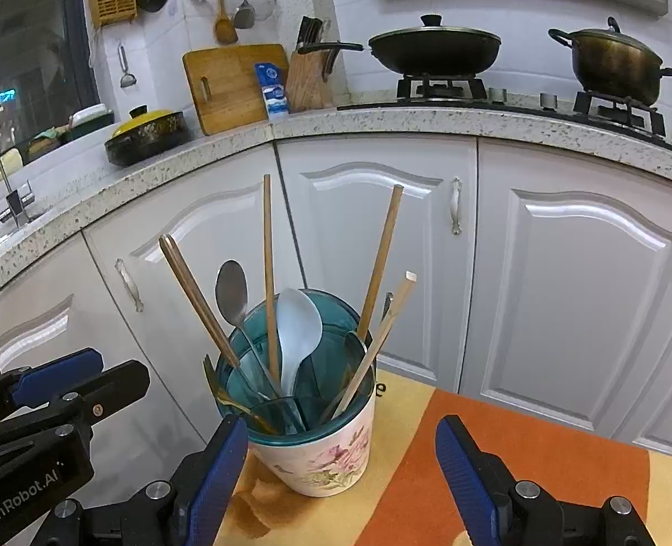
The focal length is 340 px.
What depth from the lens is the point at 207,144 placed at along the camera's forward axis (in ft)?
1.914

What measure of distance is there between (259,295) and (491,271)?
52.4cm

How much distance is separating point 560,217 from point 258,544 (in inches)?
24.12

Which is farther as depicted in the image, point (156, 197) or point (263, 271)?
point (263, 271)

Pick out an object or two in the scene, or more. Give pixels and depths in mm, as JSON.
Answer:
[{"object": "metal spoon", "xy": [232, 286], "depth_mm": 257}, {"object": "white soup spoon", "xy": [298, 328], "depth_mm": 264}, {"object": "white flowered cup", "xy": [320, 459], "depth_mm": 204}]

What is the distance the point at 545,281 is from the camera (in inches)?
21.65

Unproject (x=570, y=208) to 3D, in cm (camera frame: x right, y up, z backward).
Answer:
(38.2, 12.3, -46.5)

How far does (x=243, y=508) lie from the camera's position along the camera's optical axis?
0.816 feet

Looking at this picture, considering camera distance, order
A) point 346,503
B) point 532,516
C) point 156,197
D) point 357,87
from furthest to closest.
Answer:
1. point 357,87
2. point 156,197
3. point 346,503
4. point 532,516

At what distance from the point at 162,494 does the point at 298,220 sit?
80.0 cm

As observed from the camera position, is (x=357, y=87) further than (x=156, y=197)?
Yes

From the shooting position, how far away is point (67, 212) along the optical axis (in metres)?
0.392

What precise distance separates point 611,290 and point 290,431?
578 millimetres

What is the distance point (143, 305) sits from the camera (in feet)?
1.821

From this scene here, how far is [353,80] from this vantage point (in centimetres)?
113.0

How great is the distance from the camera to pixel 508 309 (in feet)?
2.056

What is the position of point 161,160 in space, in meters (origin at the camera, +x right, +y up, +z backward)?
(-0.304, 0.211, -0.531)

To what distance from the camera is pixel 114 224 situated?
481 millimetres
